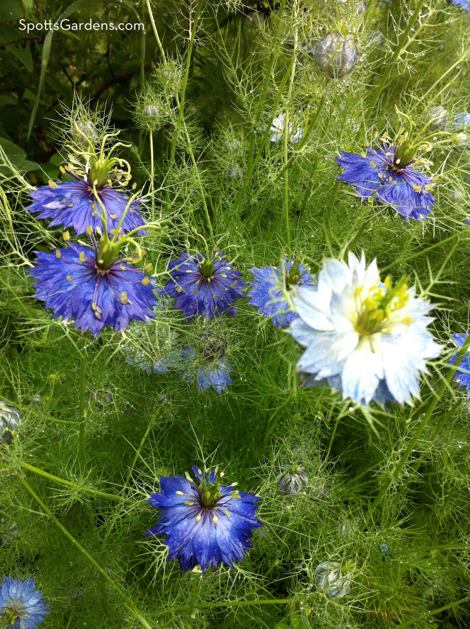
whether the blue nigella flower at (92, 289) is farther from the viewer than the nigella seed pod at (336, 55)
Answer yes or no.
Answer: No
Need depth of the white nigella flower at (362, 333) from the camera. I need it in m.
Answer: The depth is 0.227 metres.
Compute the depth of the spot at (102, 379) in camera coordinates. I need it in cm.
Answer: Somewhere near 33.2 centimetres.
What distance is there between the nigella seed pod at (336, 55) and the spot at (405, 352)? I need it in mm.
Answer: I get 155 millimetres.
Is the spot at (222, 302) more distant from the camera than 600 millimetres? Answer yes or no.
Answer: No
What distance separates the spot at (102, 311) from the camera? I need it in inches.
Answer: Looks like 9.5 inches.
